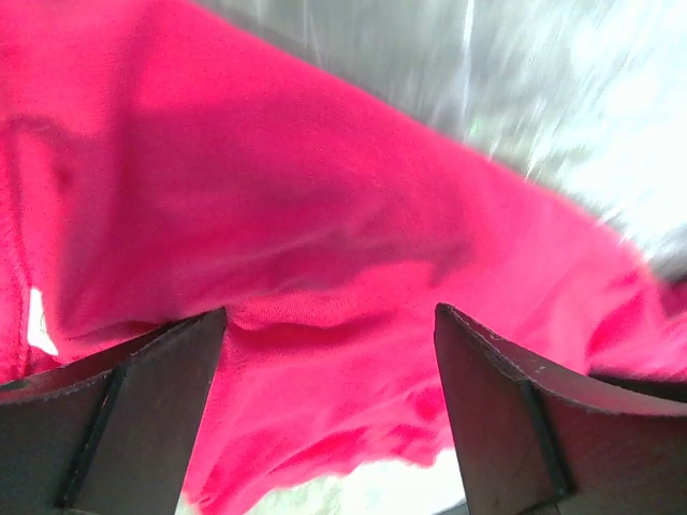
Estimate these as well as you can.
Please identify which of point (91, 425) and point (330, 68) is nearest the camera. Format: JSON
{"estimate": "point (91, 425)"}
How far from the camera would you say point (321, 41) is (inches)? Format: JSON
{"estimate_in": 4.2}
how far away is point (335, 32) from the camera in this shot
(in inches) Format: JSON
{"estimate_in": 4.2}
